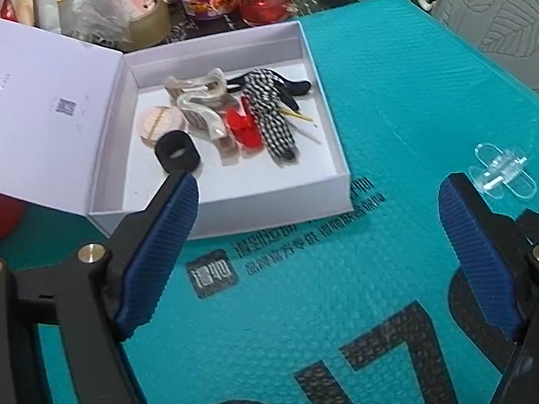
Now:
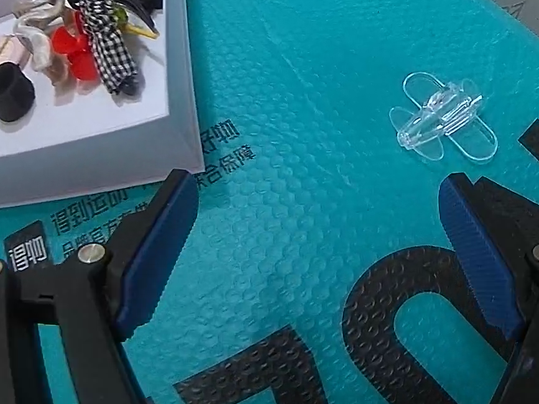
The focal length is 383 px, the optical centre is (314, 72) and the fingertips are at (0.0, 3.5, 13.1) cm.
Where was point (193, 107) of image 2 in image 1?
[342, 169]
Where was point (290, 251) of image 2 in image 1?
[415, 256]
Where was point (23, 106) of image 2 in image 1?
[194, 165]
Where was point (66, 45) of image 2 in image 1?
[236, 121]
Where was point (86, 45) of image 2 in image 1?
[251, 122]
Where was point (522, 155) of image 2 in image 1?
out of view
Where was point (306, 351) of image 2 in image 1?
[426, 316]
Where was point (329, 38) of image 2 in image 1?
[425, 121]
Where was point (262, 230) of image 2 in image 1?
[396, 244]
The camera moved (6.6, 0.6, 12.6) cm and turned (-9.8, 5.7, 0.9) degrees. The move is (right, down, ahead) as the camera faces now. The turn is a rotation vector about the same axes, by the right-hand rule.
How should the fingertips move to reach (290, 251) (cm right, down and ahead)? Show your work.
Same point in image 1: (415, 256)
Lens distortion: too large to triangulate
Depth by eye ≈ 18.1 cm
Right of the camera ≈ -1.3 cm
Down from the camera ≈ 9.2 cm
From the fingertips = (right, down, depth) - fingertips = (-1.3, 9.2, 18.1) - (0.0, 3.5, 13.1) = (-1.3, 5.7, 5.0) cm
Between the fingers? no
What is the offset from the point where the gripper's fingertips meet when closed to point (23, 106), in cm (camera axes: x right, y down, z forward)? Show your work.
Same point in image 1: (194, 165)
Lens distortion: too large to triangulate
Depth by eye ≈ 22.5 cm
Right of the camera ≈ -21.8 cm
Down from the camera ≈ 2.5 cm
From the fingertips = (right, down, depth) - fingertips = (-21.8, 2.5, 22.5) - (0.0, 3.5, 13.1) = (-21.8, -1.0, 9.4) cm
Between the fingers? no
